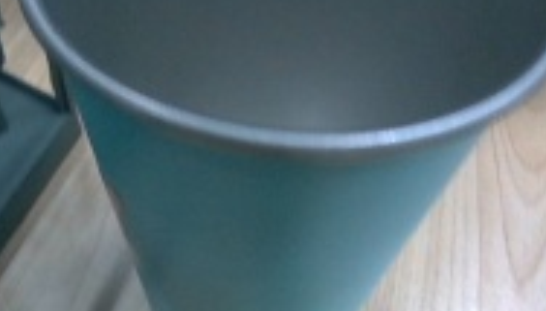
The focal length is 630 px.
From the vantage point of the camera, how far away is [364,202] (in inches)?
3.47

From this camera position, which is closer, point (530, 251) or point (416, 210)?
point (416, 210)

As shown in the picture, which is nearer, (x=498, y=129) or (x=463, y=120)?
(x=463, y=120)

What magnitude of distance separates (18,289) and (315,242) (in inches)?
4.57

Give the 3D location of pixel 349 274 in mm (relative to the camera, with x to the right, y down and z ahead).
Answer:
(13, 21, 114)

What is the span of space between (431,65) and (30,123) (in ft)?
0.414

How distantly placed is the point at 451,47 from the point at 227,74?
56 millimetres

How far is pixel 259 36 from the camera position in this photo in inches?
6.09

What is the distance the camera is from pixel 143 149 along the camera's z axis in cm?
8.4

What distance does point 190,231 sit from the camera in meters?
0.099

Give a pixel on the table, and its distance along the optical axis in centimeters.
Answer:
(538, 280), 19.6 centimeters

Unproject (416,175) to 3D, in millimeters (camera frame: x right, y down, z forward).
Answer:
(19, 3, 87)

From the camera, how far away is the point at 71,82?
0.086m

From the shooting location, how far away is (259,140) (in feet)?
0.241

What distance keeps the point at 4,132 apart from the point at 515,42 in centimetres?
14.9

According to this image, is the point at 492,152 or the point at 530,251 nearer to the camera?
the point at 530,251

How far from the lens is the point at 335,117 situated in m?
0.164

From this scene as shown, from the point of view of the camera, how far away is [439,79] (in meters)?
0.132

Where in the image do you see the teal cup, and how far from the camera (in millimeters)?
[288,91], 165 millimeters
